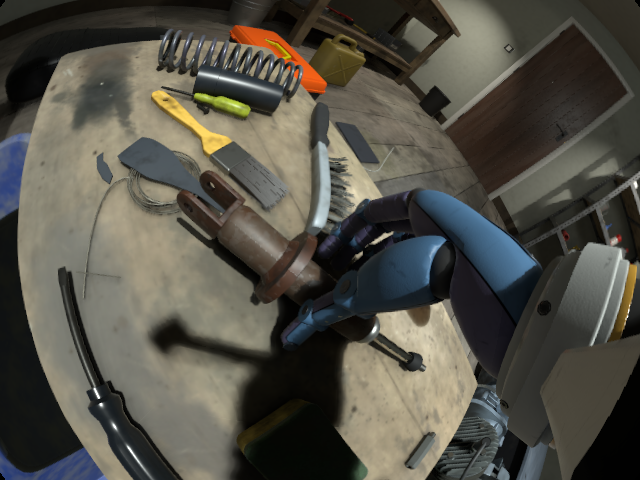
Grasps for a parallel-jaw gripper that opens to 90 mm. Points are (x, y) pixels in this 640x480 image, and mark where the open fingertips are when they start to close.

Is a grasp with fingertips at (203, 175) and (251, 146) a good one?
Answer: Yes

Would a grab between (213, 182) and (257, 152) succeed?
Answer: Yes

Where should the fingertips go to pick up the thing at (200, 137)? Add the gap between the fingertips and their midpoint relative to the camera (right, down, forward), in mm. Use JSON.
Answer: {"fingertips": [[202, 172], [242, 141]], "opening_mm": 69, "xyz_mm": [-101, -89, 227]}

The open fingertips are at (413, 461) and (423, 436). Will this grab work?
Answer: No

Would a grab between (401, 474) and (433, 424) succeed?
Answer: Yes

